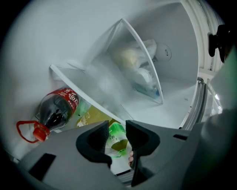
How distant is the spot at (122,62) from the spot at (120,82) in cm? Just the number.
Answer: 16.4
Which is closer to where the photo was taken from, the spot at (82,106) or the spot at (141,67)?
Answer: spot at (82,106)
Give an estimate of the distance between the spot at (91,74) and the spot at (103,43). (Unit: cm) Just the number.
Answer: 21.2
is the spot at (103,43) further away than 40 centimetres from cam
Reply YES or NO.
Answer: NO
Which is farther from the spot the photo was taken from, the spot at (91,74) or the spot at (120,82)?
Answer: spot at (120,82)
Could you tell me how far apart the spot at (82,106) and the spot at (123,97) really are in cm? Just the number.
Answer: 33.4
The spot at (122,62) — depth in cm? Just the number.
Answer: 30.3
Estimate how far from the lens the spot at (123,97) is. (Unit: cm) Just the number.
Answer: 48.9
